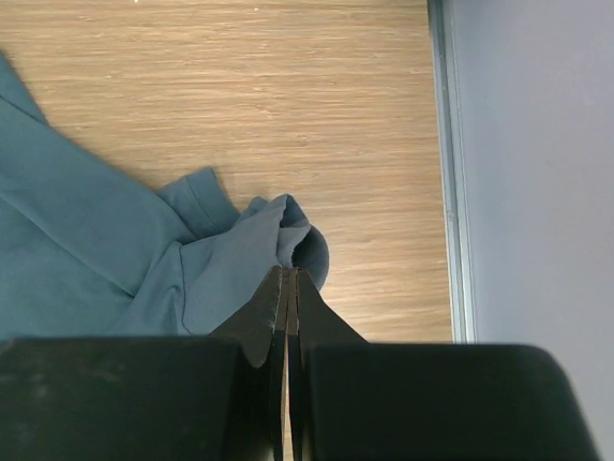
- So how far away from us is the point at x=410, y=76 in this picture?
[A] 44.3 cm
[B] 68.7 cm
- [A]
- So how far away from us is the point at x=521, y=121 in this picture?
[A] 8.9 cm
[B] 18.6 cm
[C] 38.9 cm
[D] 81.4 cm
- [C]
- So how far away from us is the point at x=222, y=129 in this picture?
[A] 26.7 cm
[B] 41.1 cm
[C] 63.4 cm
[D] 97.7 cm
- [B]
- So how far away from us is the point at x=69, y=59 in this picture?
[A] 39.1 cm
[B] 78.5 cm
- [A]
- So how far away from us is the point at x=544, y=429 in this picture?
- 3.1 cm
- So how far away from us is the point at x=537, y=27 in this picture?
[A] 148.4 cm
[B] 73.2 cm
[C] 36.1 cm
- [C]
